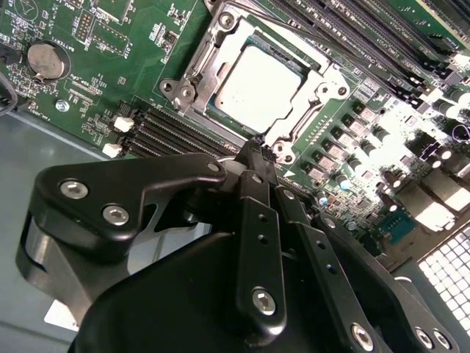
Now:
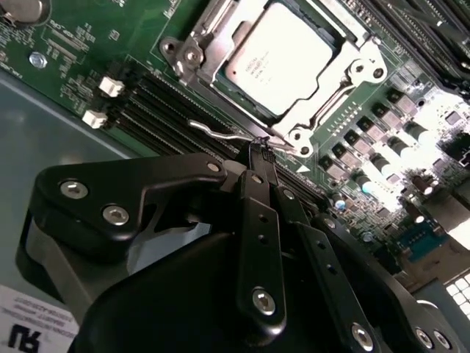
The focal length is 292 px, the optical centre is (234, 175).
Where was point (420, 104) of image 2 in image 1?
[381, 112]
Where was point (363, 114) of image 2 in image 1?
[335, 124]
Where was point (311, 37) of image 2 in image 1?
[281, 70]
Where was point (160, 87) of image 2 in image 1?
[162, 118]
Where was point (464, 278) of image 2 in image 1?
[433, 255]
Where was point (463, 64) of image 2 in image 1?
[412, 79]
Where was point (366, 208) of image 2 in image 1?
[347, 202]
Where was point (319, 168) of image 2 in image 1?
[302, 171]
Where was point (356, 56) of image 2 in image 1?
[321, 81]
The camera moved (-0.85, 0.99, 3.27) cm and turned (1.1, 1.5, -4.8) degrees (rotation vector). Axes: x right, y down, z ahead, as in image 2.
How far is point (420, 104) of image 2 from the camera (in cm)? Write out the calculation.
In image 1: (381, 112)
Lens distortion: small
With the camera's turn undone = (381, 112) rotated by (-1.1, -1.5, 4.8) degrees = (375, 131)
Parallax in x = 375 − 420 = -45 px
Pixels from centre = 375 − 234 = 141 px
Depth = (focal length × move right − pixels from centre × move ahead) ÷ parallax = (292 × (-0.85) − 141 × 3.27) ÷ (-45) = (-248.2 − 461.07) ÷ (-45) = -709.27 ÷ (-45) = 15.8 cm
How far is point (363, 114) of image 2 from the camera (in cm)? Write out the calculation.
In image 1: (335, 124)
Lens distortion: small
With the camera's turn undone = (335, 124) rotated by (-1.1, -1.5, 4.8) degrees = (330, 138)
Parallax in x = 330 − 363 = -33 px
Pixels from centre = 330 − 234 = 96 px
Depth = (focal length × move right − pixels from centre × move ahead) ÷ parallax = (292 × (-0.85) − 96 × 3.27) ÷ (-33) = (-248.2 − 313.92) ÷ (-33) = -562.12 ÷ (-33) = 17.0 cm
